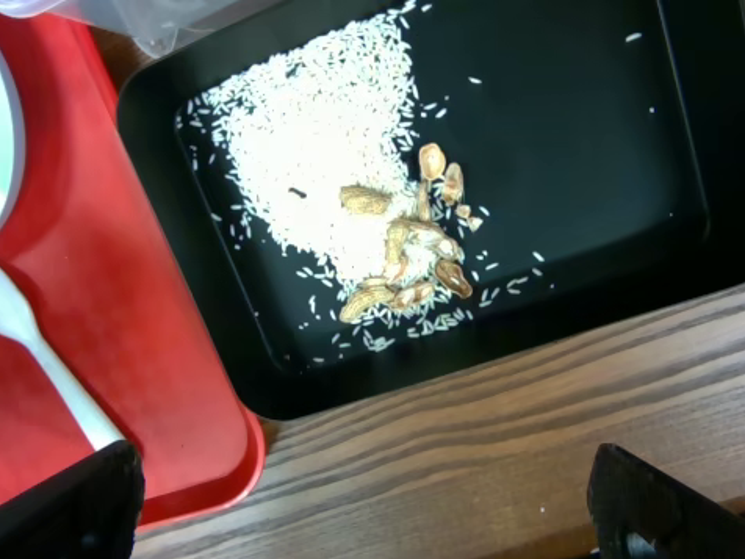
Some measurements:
To aim the arm at the black tray at pixel (628, 188), jog it 13.2 cm to the right and 0.7 cm up.
Relative to my fingers, the white plastic utensil at pixel (2, 306) is on my left.
The forward offset of the white plastic utensil at pixel (2, 306) from the gripper's fingertips along the tool axis is 19.4 cm.
In camera coordinates, the black tray at pixel (628, 188) has a depth of 25.6 cm.
